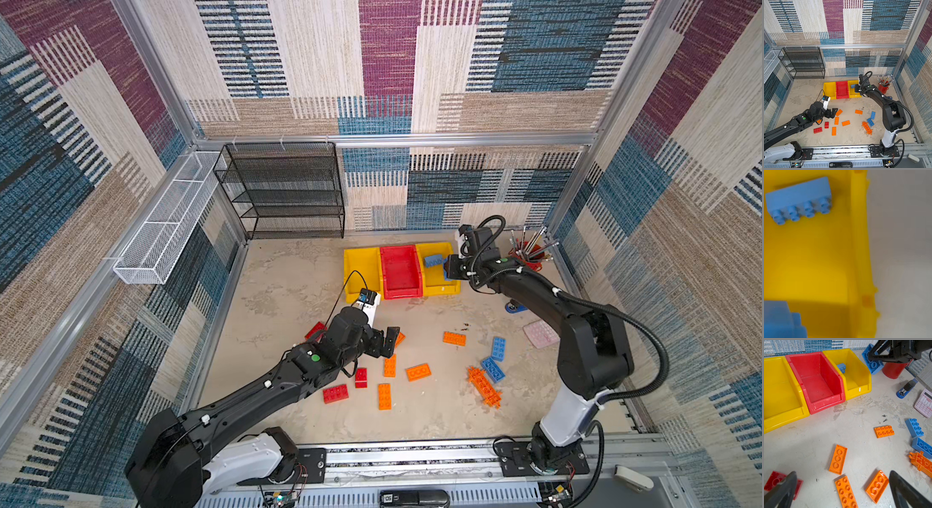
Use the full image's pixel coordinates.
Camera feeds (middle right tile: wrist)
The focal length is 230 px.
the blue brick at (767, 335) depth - 75 millimeters
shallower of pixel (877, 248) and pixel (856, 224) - Pixel (856, 224)
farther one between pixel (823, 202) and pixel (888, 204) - Pixel (888, 204)
